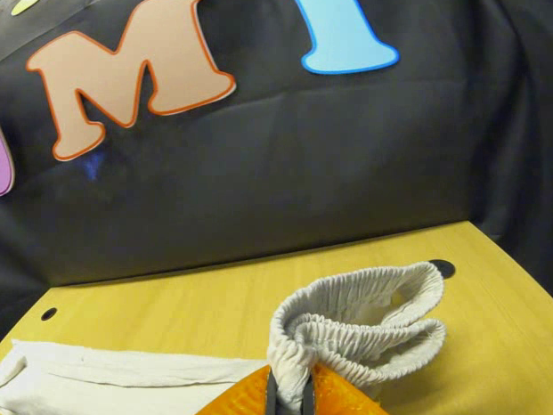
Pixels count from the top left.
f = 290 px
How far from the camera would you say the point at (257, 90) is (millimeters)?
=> 487 mm
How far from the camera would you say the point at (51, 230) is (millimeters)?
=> 579 mm
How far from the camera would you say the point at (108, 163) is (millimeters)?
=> 536 mm
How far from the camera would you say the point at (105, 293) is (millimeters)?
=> 579 mm
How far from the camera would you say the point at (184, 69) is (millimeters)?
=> 463 mm
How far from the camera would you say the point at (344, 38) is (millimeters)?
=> 433 mm
